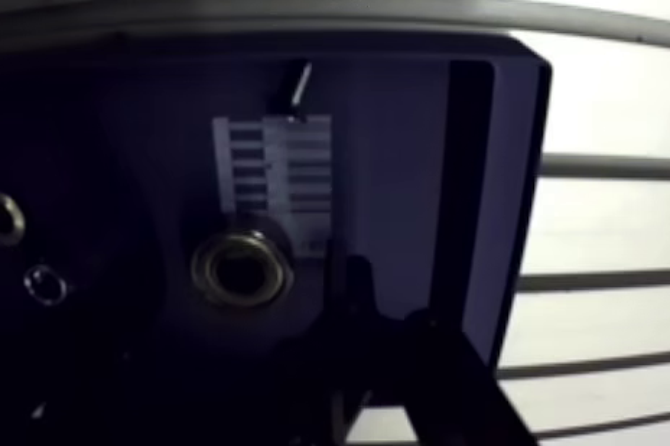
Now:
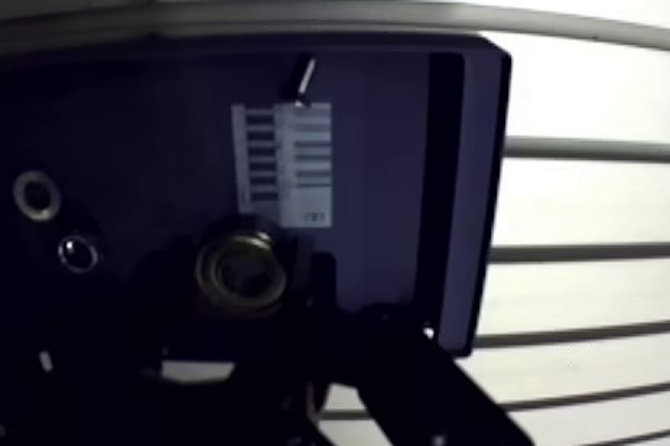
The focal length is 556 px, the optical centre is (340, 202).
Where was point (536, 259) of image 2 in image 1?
[562, 287]
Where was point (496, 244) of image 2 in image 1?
[524, 272]
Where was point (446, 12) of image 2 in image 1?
[469, 7]
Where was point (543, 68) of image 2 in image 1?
[581, 74]
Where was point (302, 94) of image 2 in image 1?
[296, 107]
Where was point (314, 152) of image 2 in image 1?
[311, 172]
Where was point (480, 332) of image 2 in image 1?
[501, 362]
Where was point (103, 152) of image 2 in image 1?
[68, 171]
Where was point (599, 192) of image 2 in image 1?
[636, 214]
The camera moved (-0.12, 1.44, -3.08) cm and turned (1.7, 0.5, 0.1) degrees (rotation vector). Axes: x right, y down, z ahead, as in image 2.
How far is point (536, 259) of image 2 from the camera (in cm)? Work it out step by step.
Same point in image 1: (562, 287)
Lens distortion: too large to triangulate
Depth by eye ≈ 23.7 cm
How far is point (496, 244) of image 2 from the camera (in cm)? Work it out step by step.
Same point in image 1: (524, 272)
Lens distortion: too large to triangulate
Depth by eye ≈ 23.1 cm
